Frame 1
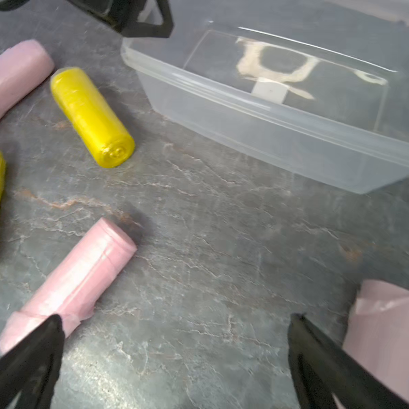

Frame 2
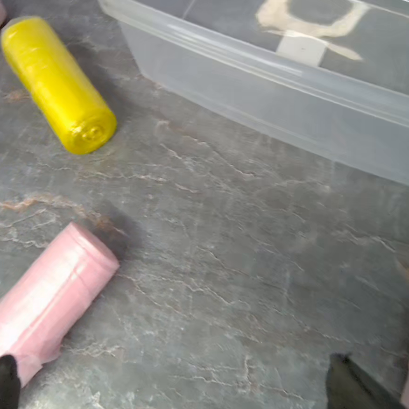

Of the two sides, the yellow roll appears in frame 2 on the left.
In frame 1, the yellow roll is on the left.
